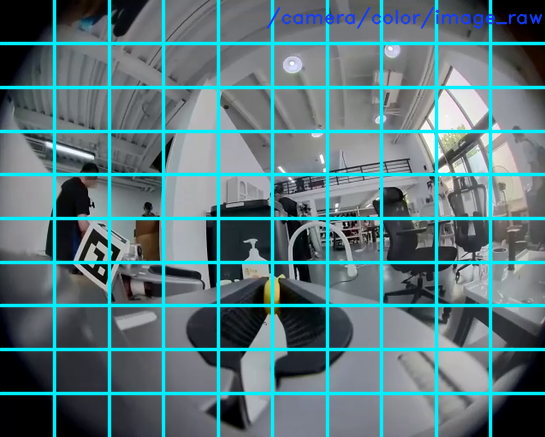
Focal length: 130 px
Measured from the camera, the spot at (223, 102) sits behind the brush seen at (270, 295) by 3.62 metres.
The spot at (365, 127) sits 4.27 metres from the camera.
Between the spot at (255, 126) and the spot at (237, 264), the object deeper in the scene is the spot at (255, 126).
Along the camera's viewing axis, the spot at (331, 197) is 5.39 metres out.
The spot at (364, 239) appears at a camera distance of 4.57 metres.
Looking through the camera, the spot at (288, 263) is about 0.86 metres away.
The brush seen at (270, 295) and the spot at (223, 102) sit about 6.03 metres from each other.
